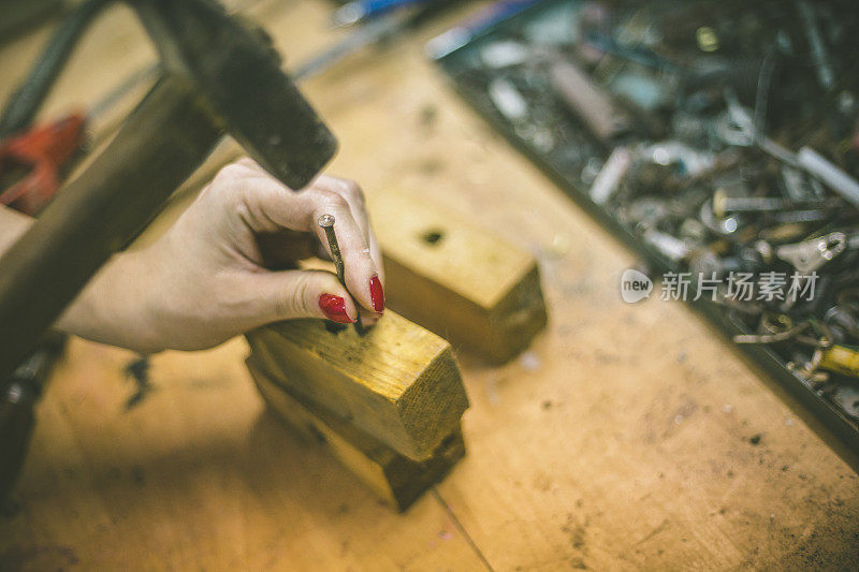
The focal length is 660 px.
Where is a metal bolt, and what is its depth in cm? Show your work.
Pixel: (337, 264)
Edges: (325, 214), (360, 335)
Size in the image = √((360 − 325)² + (335 − 214)²) = 126 px
Actual size ≈ 5.5 cm
Distance from the camera = focal length × actual size ÷ size in the image = 660 × 5.5 ÷ 126 = 28.8 cm
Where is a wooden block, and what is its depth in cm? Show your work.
Pixel: (372, 378)
Edges: (249, 333), (464, 410)
Size in the image = √((464 − 249)² + (410 − 333)²) = 228 px
Actual size ≈ 11.4 cm
Distance from the camera = focal length × actual size ÷ size in the image = 660 × 11.4 ÷ 228 = 33.0 cm
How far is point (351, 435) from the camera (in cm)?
35.9
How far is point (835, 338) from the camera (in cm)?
38.9
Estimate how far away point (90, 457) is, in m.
0.430
